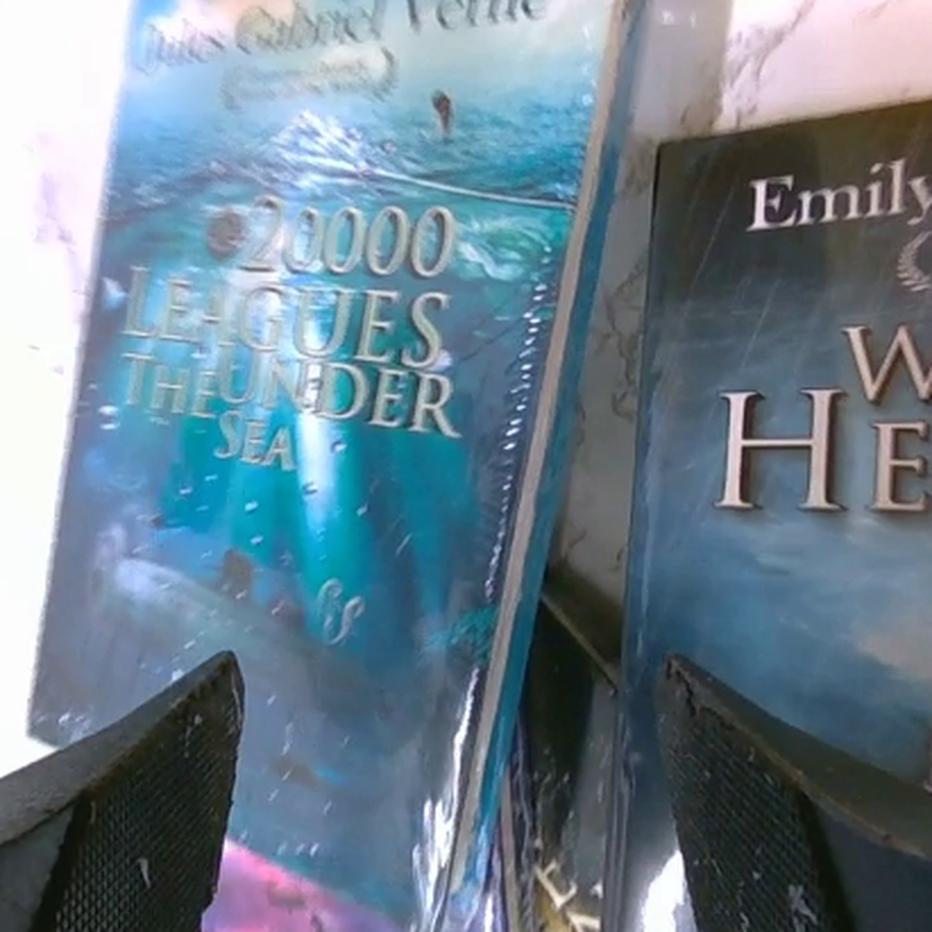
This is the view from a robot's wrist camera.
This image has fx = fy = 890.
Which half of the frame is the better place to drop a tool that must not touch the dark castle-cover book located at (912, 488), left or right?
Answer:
Left
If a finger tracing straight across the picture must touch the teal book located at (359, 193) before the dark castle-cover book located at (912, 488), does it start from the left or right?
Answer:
Left
